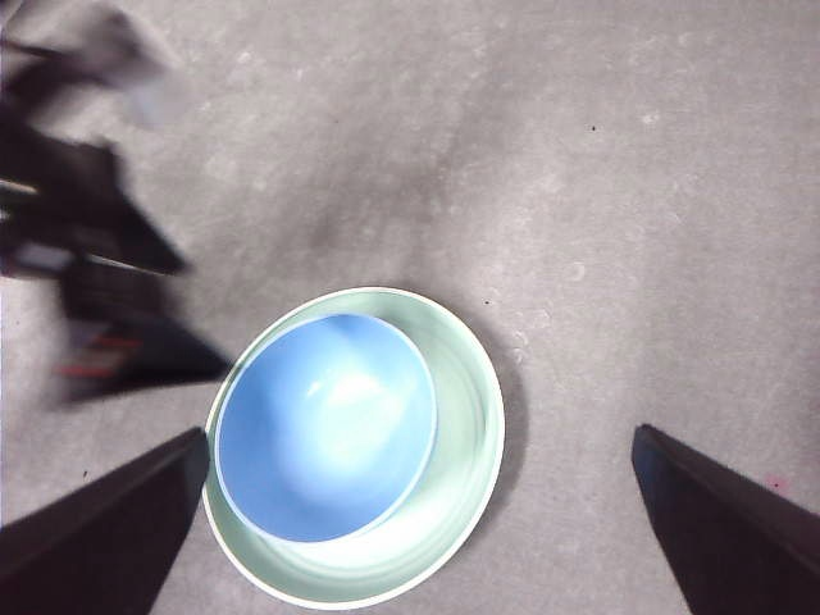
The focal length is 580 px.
please estimate depth for the green plate at [351, 570]
Options: 350 millimeters | 103 millimeters | 189 millimeters
350 millimeters
distance from fingertips to the blue bowl at [326, 429]?
Options: 151 millimeters | 285 millimeters
285 millimeters
What would it take, sideways and vertically, for the arm to point at the green plate at [351, 570]?
Options: right 42 millimeters and up 204 millimeters | left 42 millimeters and up 204 millimeters | right 42 millimeters and down 204 millimeters | left 42 millimeters and down 204 millimeters
left 42 millimeters and down 204 millimeters
